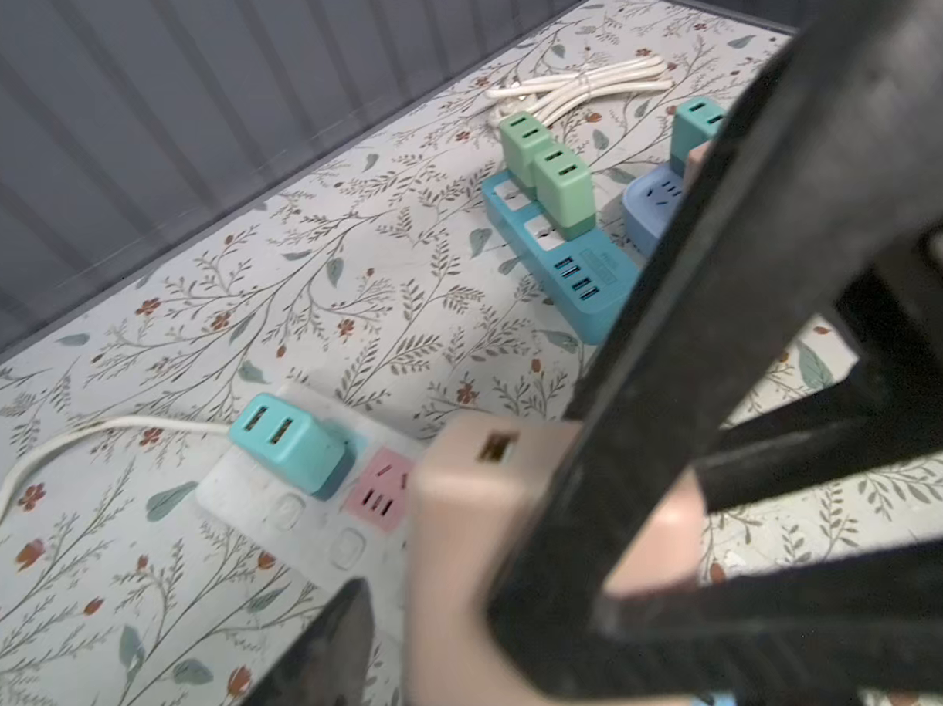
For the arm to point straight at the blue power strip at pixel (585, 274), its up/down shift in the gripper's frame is 1.7 in down.
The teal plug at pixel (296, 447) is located 7.3 in from the end effector's fingertips.
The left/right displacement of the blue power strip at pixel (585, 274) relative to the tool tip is 1.1 in to the right.
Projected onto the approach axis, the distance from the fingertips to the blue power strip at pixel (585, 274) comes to 9.9 in.
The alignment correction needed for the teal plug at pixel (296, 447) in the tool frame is 4.4 in to the left and 2.8 in down.
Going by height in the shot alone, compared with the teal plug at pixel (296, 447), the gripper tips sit lower.
